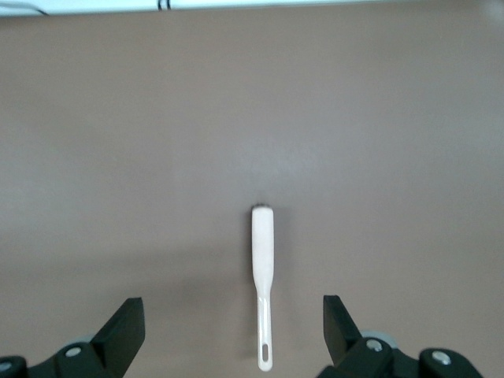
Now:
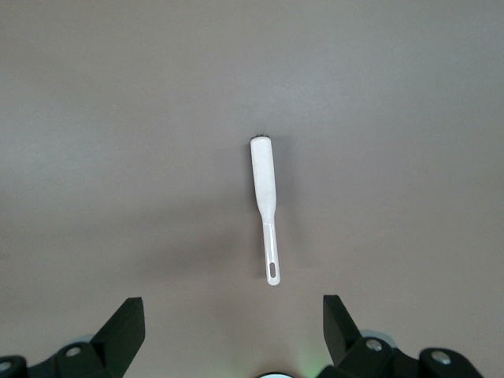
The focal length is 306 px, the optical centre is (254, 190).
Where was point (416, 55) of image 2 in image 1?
[413, 142]
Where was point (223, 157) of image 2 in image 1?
[221, 223]
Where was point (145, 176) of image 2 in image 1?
[135, 237]
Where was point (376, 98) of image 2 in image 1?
[375, 178]
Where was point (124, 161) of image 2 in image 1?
[114, 219]
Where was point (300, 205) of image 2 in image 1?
[297, 280]
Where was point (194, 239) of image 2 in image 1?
[180, 310]
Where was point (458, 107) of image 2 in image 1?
[452, 193]
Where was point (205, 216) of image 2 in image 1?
[195, 285]
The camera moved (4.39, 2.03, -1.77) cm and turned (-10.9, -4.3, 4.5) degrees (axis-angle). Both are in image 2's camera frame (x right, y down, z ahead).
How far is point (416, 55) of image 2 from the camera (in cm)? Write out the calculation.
In image 1: (413, 142)
Lens distortion: small
Without the rotation = (413, 142) rotated by (10.9, 4.3, -4.5) degrees = (446, 61)
Disparity in x = 446 - 416 = 30 px
Pixels from centre = 446 - 254 = 192 px
Depth = (focal length * move right - pixels from centre * move ahead) / disparity = (306 * 4.39 - 192 * (-1.77)) / 30 = (1343.34 - (-339.84)) / 30 = 1683.18 / 30 = 56.1 cm
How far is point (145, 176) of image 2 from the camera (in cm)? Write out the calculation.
In image 1: (135, 237)
Lens distortion: small
Without the rotation = (135, 237) rotated by (10.9, 4.3, -4.5) degrees = (164, 186)
Disparity in x = 164 - 145 = 19 px
Pixels from centre = 164 - 254 = -90 px
Depth = (focal length * move right - pixels from centre * move ahead) / disparity = (306 * 4.39 - (-90) * (-1.77)) / 19 = (1343.34 - 159.3) / 19 = 1184.04 / 19 = 62.3 cm
